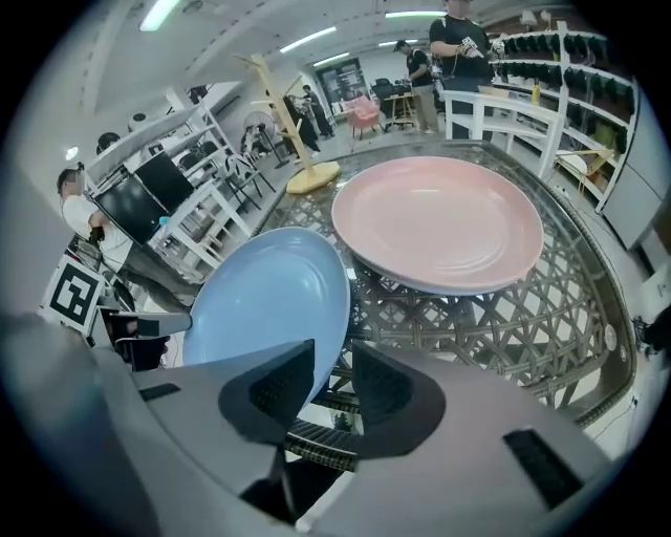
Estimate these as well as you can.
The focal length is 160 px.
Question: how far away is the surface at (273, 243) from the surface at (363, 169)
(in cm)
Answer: 31.7

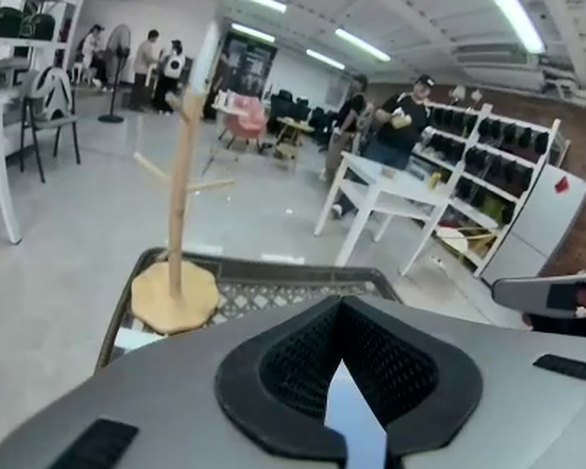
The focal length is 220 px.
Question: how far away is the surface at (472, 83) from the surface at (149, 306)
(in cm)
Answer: 457.5

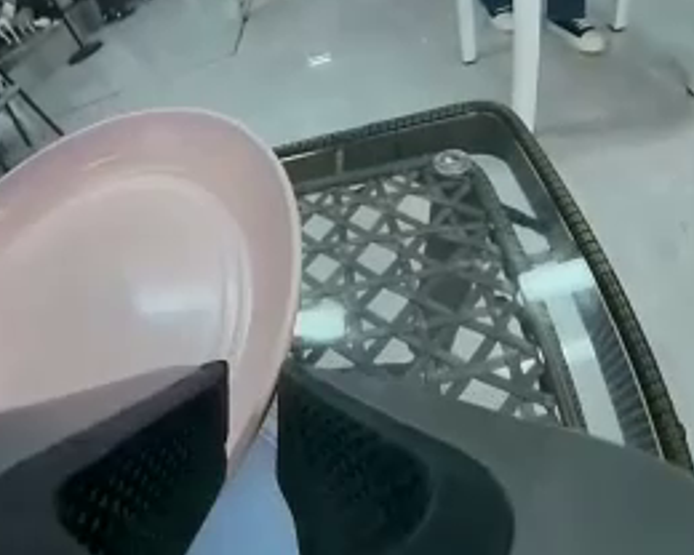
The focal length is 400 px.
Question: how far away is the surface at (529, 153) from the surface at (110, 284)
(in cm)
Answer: 31.8

